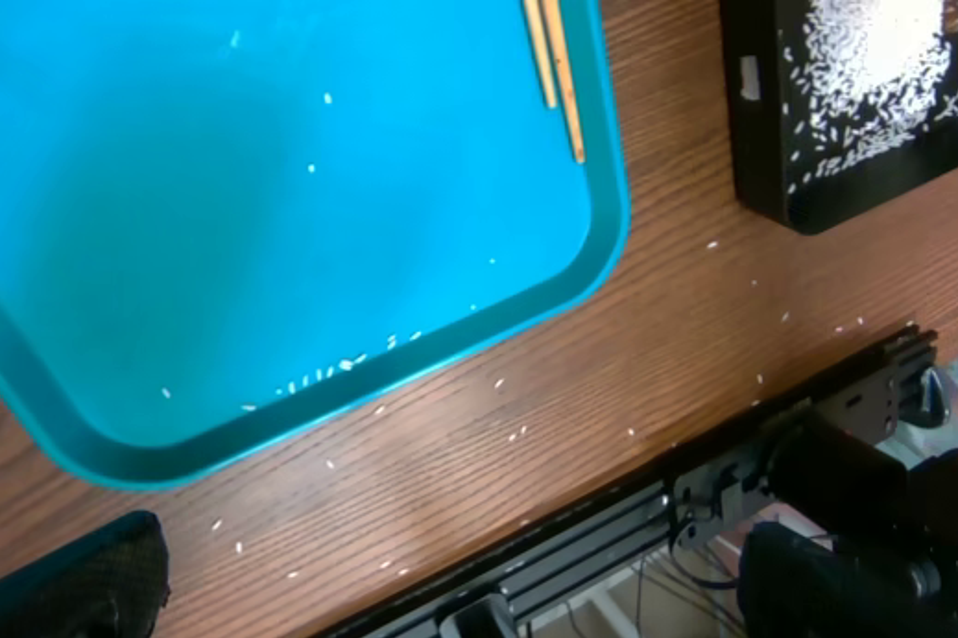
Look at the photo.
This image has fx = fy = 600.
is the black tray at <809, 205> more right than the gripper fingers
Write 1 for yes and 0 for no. 1
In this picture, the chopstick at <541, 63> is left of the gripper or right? right
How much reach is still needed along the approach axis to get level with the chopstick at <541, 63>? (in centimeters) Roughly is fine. 24 cm
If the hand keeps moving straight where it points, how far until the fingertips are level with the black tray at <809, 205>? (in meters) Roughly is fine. 0.30 m
